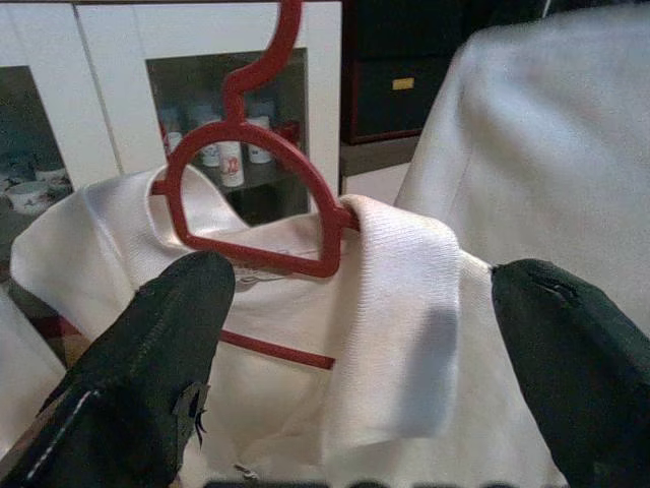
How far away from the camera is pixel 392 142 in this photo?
0.848 meters

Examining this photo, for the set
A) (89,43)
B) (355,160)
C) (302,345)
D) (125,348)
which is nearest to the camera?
(125,348)

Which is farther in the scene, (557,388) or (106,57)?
(106,57)

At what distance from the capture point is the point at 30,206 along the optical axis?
604 millimetres

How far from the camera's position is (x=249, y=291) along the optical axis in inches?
7.11

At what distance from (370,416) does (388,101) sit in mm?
789

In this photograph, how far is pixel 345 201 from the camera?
13.9 cm

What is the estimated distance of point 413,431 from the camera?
131 millimetres

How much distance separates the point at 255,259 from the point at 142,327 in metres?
0.106

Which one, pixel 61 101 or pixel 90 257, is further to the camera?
pixel 61 101

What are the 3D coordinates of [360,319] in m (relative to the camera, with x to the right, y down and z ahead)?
(0.010, 0.024, 0.130)

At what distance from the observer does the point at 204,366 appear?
8.5cm

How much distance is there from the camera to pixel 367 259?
0.123 meters

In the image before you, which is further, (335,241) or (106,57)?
(106,57)

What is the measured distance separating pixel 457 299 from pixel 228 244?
0.102 m

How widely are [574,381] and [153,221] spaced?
179 millimetres

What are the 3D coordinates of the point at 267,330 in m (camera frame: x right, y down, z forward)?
(-0.027, 0.039, 0.187)

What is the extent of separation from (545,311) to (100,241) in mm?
190

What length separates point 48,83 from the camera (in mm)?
475

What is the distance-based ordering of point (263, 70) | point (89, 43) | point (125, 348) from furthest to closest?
point (89, 43)
point (263, 70)
point (125, 348)

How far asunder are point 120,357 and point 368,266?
7.5 centimetres

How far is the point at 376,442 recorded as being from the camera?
13.9 cm

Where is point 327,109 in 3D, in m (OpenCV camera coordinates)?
(0.000, -0.238, 0.729)
